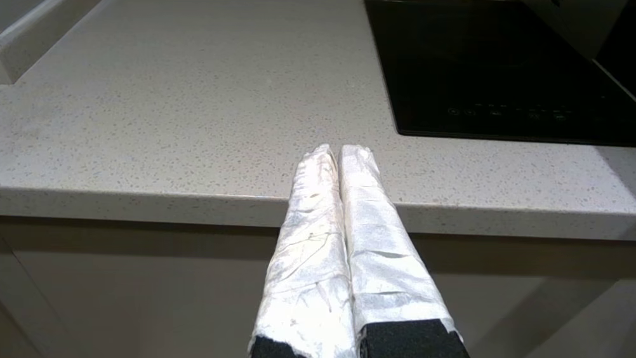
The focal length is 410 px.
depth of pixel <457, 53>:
24.3 inches.
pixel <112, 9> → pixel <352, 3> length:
16.4 inches.
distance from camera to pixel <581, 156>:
18.1 inches.
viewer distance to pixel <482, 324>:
23.4 inches.
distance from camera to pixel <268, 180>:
15.8 inches.
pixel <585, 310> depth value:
22.2 inches.
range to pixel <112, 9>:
26.7 inches.
